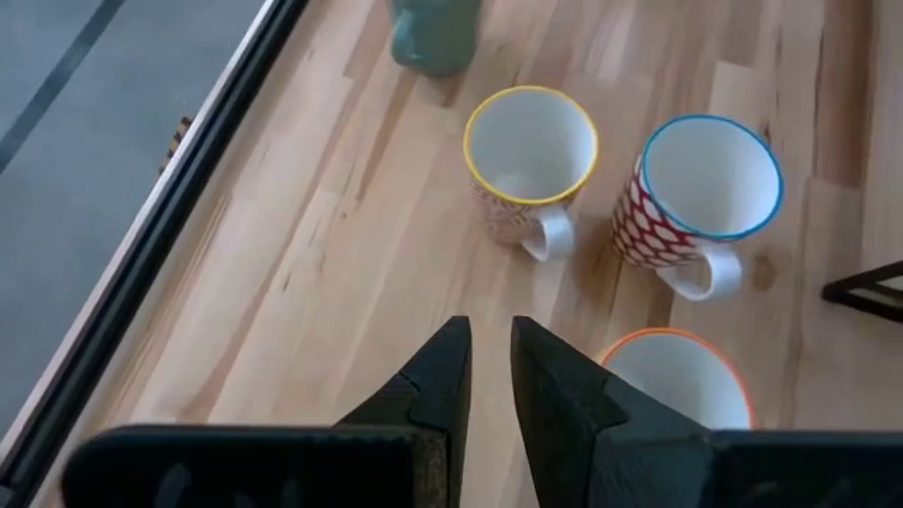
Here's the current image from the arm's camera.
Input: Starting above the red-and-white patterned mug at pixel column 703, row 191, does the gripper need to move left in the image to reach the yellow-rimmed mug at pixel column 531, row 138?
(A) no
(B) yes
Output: B
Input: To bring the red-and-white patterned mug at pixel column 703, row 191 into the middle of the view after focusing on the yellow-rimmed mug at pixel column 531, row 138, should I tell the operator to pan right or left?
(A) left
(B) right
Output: B
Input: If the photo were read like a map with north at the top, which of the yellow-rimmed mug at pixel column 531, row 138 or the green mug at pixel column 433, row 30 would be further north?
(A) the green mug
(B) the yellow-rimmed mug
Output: A
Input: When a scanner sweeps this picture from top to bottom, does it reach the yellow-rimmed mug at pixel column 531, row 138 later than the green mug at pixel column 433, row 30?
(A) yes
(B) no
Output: A
